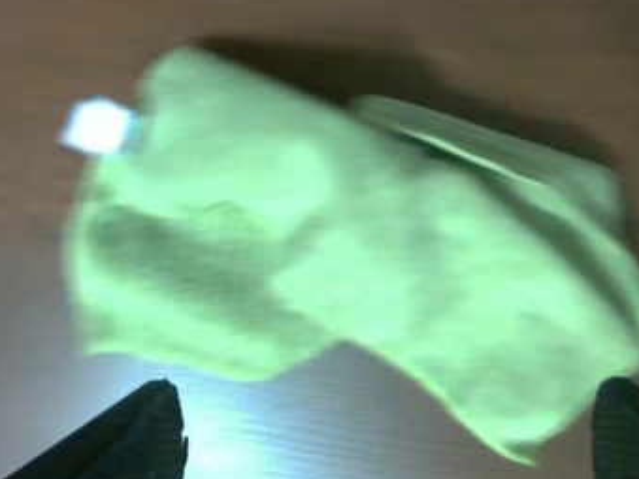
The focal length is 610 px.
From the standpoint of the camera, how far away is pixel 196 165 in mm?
304

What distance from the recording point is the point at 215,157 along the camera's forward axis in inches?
11.82

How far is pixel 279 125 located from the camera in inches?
11.36

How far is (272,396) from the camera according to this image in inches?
13.43

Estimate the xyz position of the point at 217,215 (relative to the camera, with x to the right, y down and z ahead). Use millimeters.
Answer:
(-50, -12, 311)

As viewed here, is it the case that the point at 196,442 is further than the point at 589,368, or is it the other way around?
the point at 196,442

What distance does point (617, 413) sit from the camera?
3.31 inches

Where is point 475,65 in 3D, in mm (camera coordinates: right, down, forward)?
(80, -89, 301)

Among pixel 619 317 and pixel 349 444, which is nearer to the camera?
pixel 619 317

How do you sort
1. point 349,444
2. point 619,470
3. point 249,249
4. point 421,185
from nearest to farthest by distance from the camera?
point 619,470 < point 421,185 < point 249,249 < point 349,444

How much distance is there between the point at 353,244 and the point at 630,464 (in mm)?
215

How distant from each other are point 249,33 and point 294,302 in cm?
14.2

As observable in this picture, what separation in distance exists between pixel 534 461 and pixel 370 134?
7.51 inches

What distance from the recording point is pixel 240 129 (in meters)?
0.29

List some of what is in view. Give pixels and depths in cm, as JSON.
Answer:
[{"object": "cloth", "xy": [349, 266], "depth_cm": 29.6}]

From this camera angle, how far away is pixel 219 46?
0.32 m

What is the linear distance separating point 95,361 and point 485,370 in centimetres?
21.4

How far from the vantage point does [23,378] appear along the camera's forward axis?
367 millimetres
